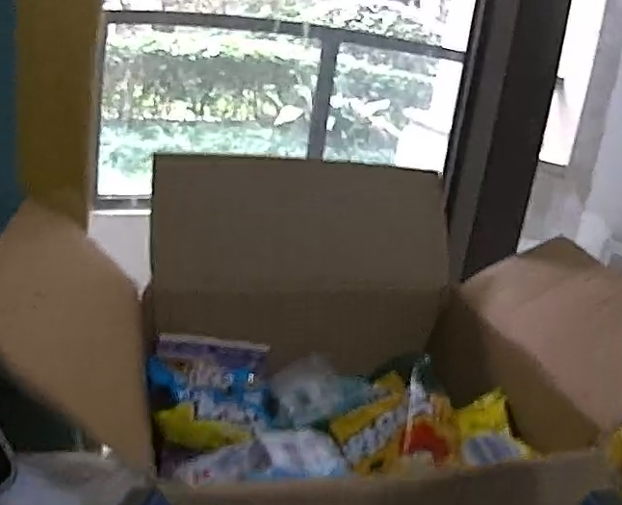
The camera is separated from pixel [494, 427] by 15.4 inches.
From the lens, pixel [436, 286] is about 20.6 inches away.
Depth comparison of pixel [20, 133] and pixel [520, 121]: the farther is pixel [520, 121].
By my estimate, pixel [398, 314] is 20.3 inches from the camera.
The z-distance from the camera to pixel [380, 490] is 10.5 inches.
